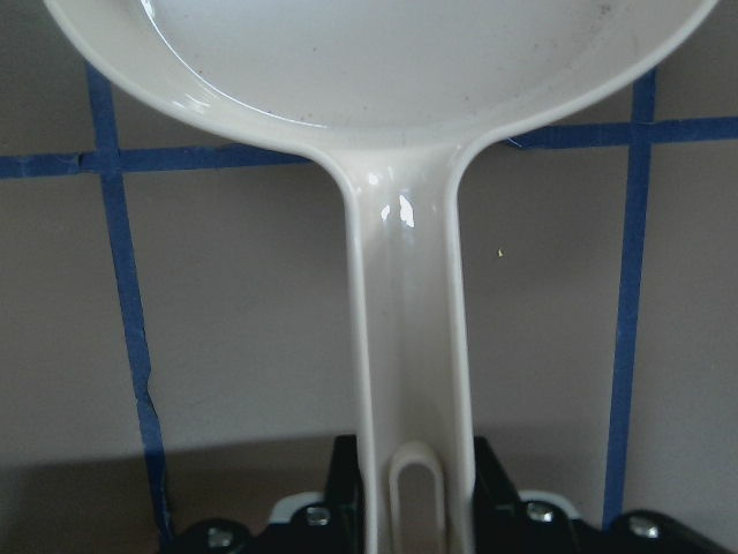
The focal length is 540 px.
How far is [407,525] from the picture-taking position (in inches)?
5.59

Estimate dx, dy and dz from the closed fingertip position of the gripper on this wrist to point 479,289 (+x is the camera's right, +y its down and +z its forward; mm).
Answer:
(39, -52, 92)

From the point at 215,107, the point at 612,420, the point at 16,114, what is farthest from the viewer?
the point at 612,420

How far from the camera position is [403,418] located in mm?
146

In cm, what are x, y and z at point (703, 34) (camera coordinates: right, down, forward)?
(14.2, -10.4, 22.8)

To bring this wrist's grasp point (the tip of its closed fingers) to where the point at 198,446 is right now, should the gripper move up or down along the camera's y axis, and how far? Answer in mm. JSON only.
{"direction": "down", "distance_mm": 27}

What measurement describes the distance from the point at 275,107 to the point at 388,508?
0.466 ft

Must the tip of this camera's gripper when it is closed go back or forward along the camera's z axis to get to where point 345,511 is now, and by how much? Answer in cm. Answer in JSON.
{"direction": "back", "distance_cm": 4.3}

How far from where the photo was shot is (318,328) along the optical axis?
0.26m

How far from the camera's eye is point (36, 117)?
231 mm

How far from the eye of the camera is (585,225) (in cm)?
24.6

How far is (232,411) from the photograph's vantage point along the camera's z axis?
0.26 meters

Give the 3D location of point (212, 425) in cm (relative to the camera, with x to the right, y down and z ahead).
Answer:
(-7.9, 7.3, 26.6)

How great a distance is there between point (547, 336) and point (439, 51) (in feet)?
0.46

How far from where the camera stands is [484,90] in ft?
0.61

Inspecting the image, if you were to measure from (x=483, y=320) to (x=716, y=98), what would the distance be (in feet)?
0.46

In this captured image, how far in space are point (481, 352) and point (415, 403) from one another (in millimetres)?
121

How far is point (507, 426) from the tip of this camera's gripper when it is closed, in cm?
12.4

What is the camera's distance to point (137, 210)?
241 mm

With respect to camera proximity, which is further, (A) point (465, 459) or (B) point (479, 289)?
(B) point (479, 289)

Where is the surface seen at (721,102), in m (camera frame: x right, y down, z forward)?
(0.154, -0.077, 0.234)

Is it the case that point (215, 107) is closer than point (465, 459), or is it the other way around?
point (465, 459)

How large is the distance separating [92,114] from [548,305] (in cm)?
22.2

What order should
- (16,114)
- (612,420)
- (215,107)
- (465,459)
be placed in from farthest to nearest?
(612,420) → (16,114) → (215,107) → (465,459)

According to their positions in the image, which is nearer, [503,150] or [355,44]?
[355,44]

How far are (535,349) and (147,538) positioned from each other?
0.733 feet

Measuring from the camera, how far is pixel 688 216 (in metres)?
0.25
